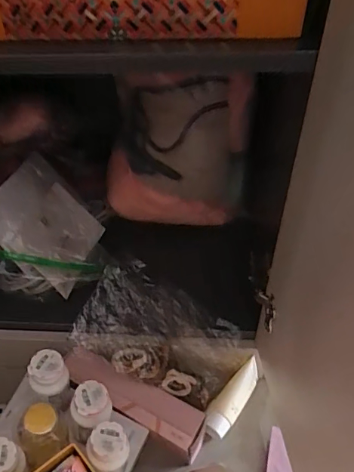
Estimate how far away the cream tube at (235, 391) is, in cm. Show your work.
Opposite edges: (257, 364), (206, 434)
True span ≈ 13.2 cm
Span in the image = √((257 - 206)² + (434 - 364)²) = 87 px
Focal length ≈ 440 px
Depth = focal length · true span / span in the image = 440 · 13.2 / 87 = 66.8 cm
